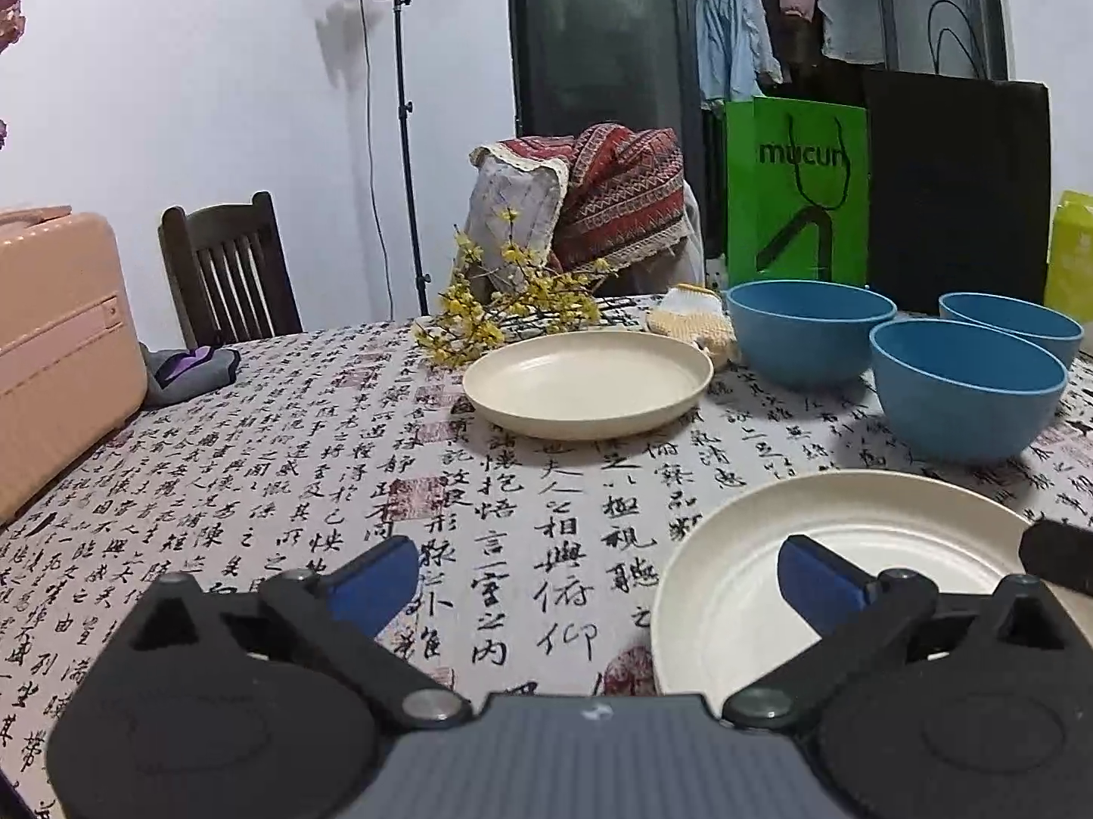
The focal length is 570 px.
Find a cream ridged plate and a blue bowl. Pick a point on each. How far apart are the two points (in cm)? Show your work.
Cream ridged plate: pixel (585, 383), depth ≈ 48.8 cm
Blue bowl: pixel (967, 393), depth ≈ 27.5 cm
Gap across the image ≈ 22.3 cm
Depth gap = 48.8 - 27.5 = 21.3 cm
Distance = sqrt(gap across the image^2 + depth gap^2) = sqrt(22.3^2 + 21.3^2) = 30.8 cm
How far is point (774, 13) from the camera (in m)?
2.295
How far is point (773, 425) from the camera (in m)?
0.407
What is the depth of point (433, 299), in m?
1.873
